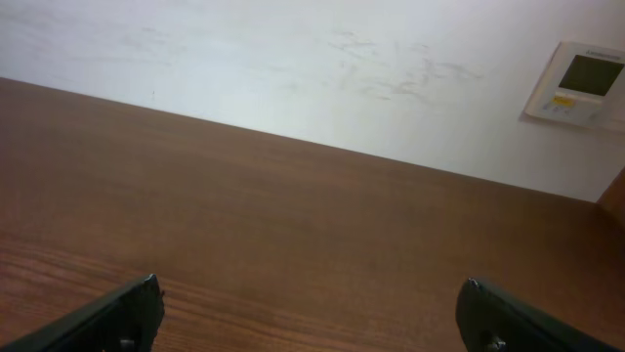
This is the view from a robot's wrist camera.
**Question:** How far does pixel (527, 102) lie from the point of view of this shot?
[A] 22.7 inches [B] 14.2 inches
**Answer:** [A] 22.7 inches

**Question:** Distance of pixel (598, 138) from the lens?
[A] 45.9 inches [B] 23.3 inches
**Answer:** [B] 23.3 inches

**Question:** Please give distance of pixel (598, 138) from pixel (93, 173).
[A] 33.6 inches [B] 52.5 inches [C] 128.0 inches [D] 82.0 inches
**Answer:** [A] 33.6 inches

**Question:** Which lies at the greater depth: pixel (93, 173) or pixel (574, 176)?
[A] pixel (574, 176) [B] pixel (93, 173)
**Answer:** [A] pixel (574, 176)

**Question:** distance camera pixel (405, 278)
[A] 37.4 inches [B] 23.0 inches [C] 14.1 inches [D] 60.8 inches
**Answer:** [C] 14.1 inches

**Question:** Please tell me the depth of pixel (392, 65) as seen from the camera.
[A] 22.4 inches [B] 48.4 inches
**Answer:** [A] 22.4 inches

